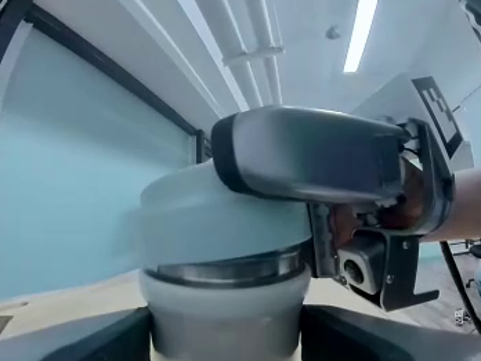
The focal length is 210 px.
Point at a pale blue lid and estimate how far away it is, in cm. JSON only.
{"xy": [194, 219], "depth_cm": 5.2}
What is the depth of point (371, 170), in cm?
6.6
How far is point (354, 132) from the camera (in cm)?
6.4
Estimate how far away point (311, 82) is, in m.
3.21
